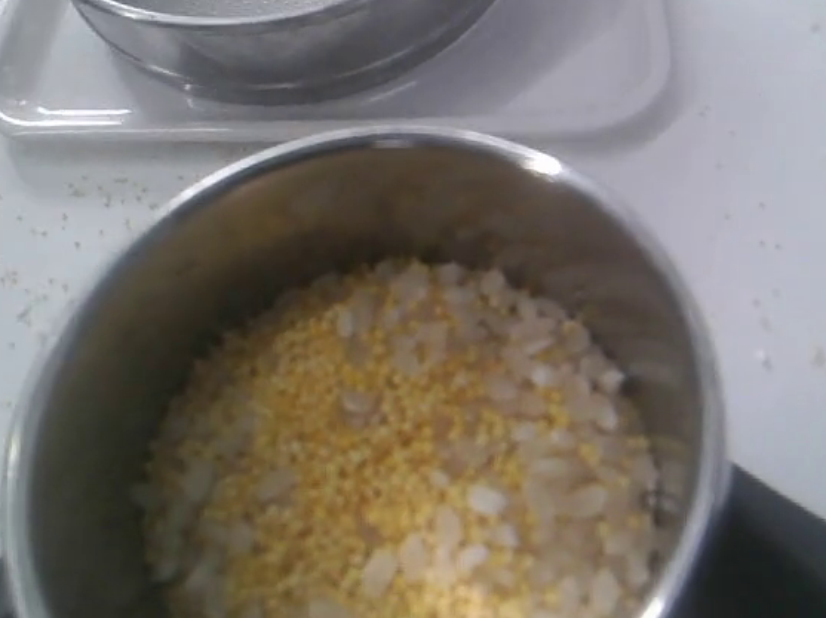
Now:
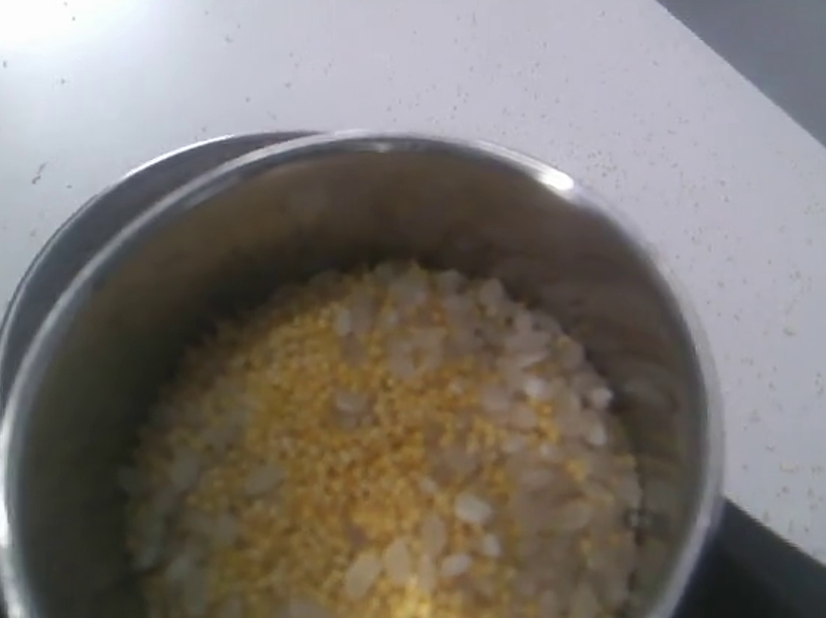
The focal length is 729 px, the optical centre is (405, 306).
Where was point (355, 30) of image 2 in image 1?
out of view
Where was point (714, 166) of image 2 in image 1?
out of view
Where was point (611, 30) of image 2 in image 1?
out of view
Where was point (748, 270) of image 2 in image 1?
out of view
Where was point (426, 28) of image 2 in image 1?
out of view
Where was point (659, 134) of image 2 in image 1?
out of view
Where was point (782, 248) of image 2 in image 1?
out of view
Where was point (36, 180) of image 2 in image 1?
out of view
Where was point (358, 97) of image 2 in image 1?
out of view
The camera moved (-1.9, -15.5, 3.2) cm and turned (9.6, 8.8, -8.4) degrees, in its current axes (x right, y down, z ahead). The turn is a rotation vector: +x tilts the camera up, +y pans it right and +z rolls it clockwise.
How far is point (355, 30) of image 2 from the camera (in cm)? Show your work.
Match in image 1: out of view, so can't triangulate
Estimated depth ≈ 48.0 cm
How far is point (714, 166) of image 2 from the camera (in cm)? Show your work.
Match in image 1: out of view, so can't triangulate
Estimated depth ≈ 44.6 cm
